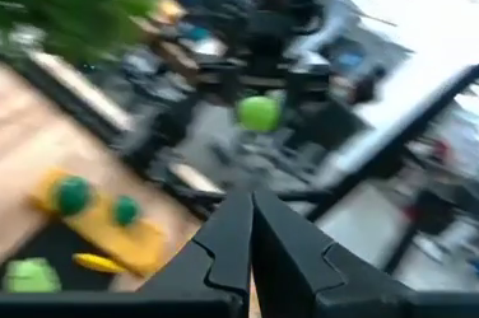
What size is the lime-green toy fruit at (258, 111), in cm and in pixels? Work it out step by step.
Actual span ≈ 5.0 cm
Edge pixels: (258, 96), (258, 131)
Apparent span = 131 - 96 = 35 px
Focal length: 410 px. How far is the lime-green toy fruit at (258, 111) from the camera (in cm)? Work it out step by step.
Distance from the camera = focal length * actual span / apparent span = 410 * 5.0 / 35 = 58.6 cm
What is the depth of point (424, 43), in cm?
406.7
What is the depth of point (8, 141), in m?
0.682
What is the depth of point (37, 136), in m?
0.744
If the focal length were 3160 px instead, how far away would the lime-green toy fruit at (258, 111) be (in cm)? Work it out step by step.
Distance from the camera = focal length * actual span / apparent span = 3160 * 5.0 / 35 = 451.4 cm
